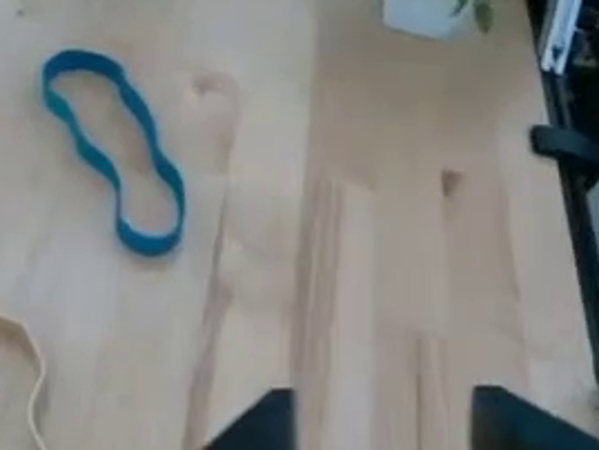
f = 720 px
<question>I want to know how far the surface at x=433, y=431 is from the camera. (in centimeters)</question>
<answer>36.7</answer>
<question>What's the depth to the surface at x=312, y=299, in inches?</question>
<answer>15.7</answer>
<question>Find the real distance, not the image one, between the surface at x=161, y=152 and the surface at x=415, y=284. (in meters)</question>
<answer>0.168</answer>
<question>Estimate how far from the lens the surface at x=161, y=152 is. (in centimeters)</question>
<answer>43.1</answer>
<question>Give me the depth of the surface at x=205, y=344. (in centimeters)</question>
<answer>36.8</answer>
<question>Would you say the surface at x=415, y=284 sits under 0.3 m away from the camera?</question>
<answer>no</answer>
